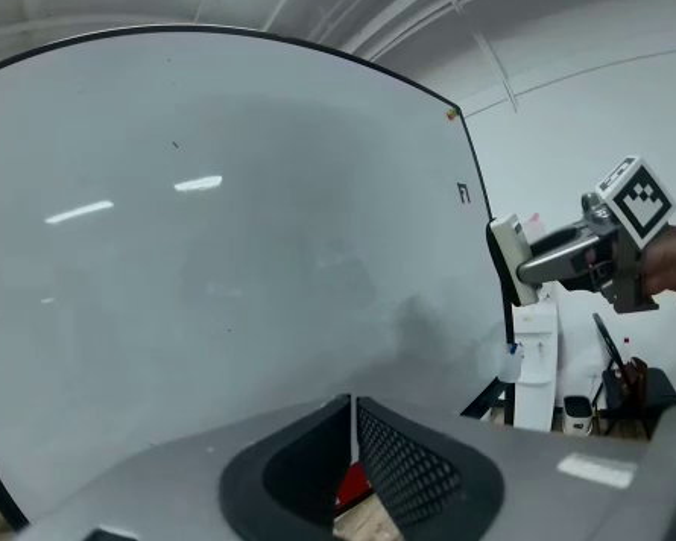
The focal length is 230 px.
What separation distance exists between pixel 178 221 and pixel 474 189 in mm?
724

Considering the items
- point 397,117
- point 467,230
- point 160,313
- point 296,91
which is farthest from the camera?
point 467,230

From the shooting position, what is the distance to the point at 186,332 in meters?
0.239

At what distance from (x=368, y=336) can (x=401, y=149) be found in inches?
15.52

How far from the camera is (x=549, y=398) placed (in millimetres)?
893

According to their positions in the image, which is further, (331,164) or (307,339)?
(331,164)

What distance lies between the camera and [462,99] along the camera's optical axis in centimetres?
132.5

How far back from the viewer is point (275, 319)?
29.5cm

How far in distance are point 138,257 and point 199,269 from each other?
75 mm

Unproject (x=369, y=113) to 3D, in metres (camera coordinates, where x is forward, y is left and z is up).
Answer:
(0.426, -0.064, 0.328)

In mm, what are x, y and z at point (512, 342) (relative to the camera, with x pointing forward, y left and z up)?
(630, -584, -237)

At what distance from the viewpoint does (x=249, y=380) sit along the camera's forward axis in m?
0.268

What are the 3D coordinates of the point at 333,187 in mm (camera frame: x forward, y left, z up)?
(363, 8, 135)

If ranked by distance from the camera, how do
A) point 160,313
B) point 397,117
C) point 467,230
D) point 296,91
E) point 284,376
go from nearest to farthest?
point 160,313 < point 284,376 < point 296,91 < point 397,117 < point 467,230

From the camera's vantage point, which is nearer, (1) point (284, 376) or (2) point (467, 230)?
(1) point (284, 376)

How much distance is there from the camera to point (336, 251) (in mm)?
352

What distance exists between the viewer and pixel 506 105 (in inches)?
43.48

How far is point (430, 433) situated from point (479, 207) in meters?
0.713

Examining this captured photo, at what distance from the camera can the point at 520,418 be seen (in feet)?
3.337

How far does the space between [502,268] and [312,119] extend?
370 mm

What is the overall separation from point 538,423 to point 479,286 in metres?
1.235

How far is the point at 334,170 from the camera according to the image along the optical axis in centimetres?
36.7

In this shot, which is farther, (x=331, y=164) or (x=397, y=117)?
(x=397, y=117)
